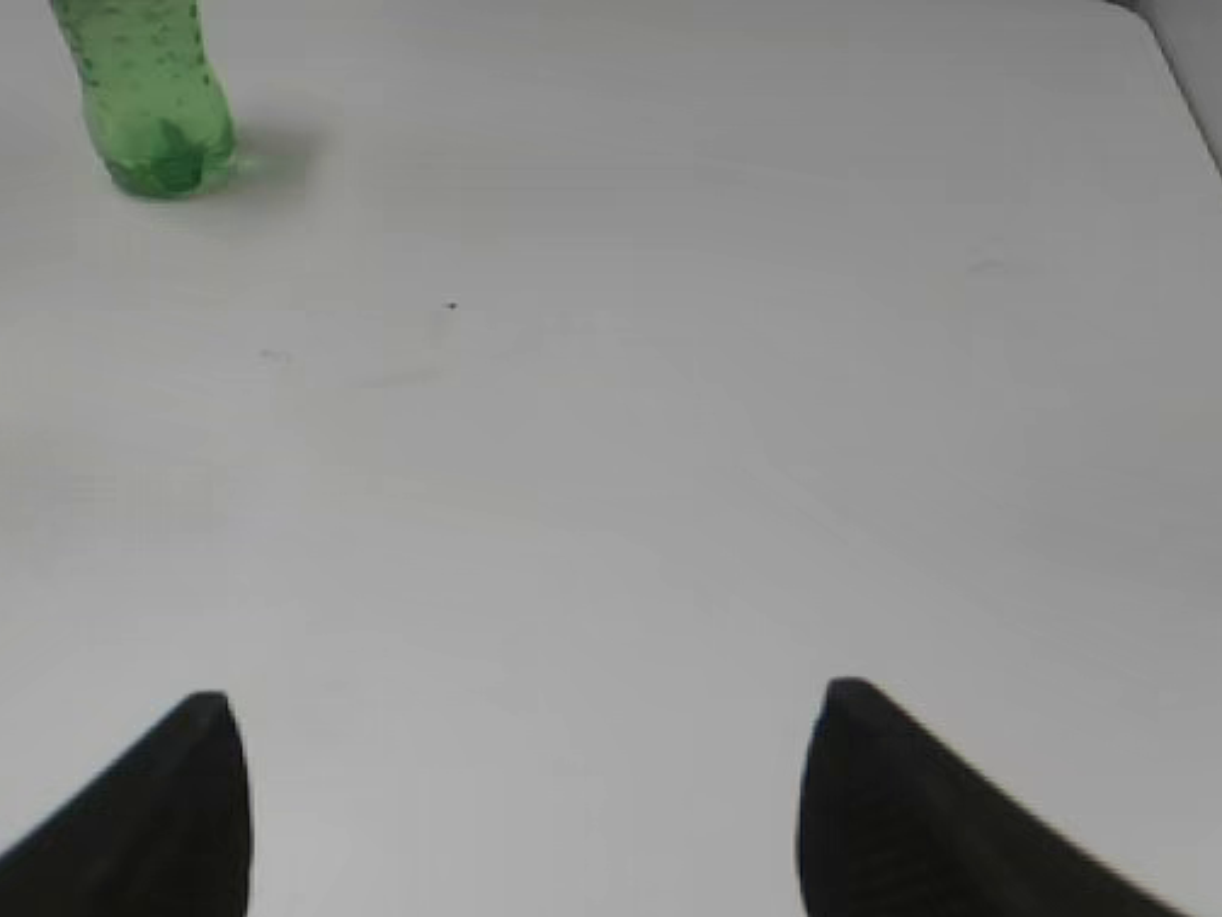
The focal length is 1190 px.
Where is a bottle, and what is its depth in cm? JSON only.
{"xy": [158, 120], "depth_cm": 49.1}
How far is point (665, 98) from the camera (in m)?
0.564
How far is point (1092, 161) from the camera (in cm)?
53.3
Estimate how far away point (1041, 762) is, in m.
0.359
